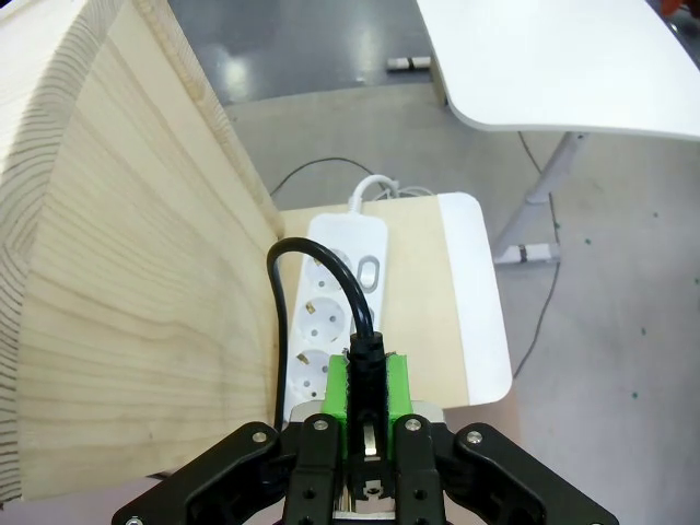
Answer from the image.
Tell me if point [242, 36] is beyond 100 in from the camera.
No
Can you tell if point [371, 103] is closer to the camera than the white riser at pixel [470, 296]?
No
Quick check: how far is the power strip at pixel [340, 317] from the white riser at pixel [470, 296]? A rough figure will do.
12 cm
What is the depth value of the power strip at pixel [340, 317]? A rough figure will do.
31 cm
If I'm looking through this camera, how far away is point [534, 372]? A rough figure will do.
122 cm
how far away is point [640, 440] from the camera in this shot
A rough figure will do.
108 cm
